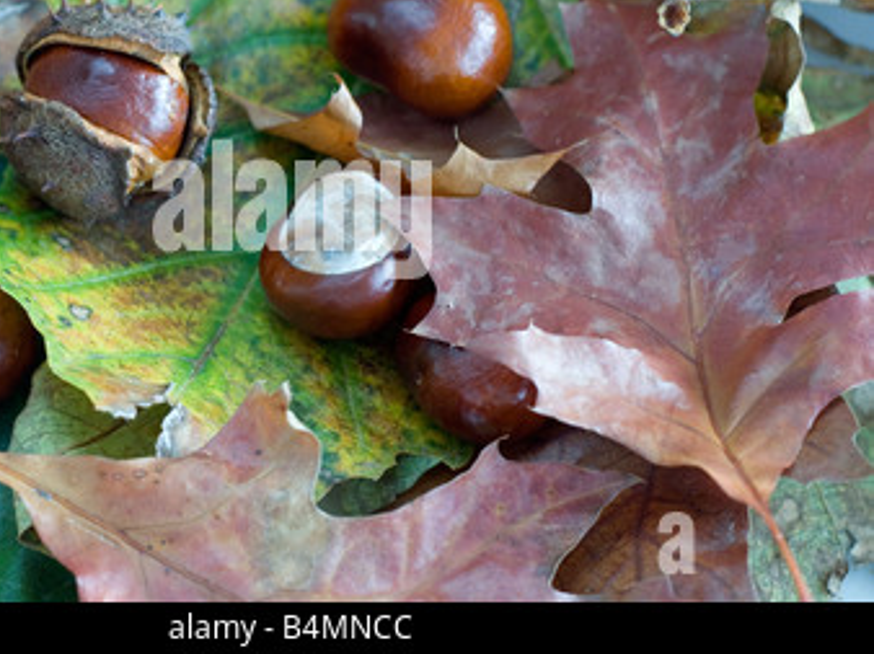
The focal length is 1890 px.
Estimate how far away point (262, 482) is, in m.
0.317
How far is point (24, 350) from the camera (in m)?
0.353
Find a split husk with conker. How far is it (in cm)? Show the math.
Position in the image: (91, 146)
Opposite edges: (71, 218), (143, 6)
Span in the image = √((143 - 71)² + (218 - 6)²) = 224 px
True span ≈ 4.1 cm
Depth = focal length · true span / span in the image = 1890 · 4.1 / 224 = 34.6 cm
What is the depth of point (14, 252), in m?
0.348
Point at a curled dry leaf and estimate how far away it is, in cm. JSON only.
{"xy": [280, 523], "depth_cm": 31.5}
